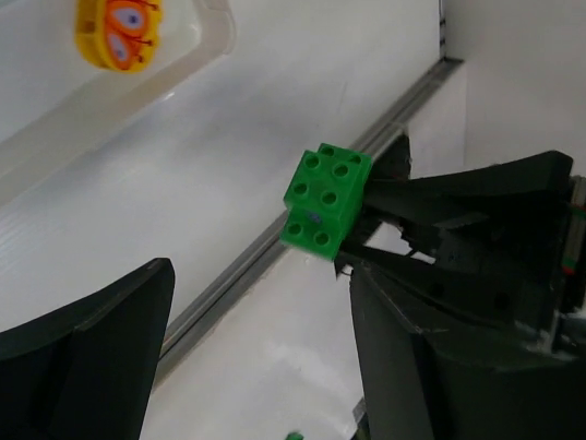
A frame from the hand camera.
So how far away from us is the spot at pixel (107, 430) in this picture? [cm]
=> 9.3 cm
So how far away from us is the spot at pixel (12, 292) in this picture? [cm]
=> 28.1 cm
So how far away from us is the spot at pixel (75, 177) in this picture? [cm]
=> 29.0 cm
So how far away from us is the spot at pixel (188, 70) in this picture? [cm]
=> 29.6 cm
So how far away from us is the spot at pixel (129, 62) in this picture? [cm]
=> 25.6 cm
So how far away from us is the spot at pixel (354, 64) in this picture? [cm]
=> 49.0 cm
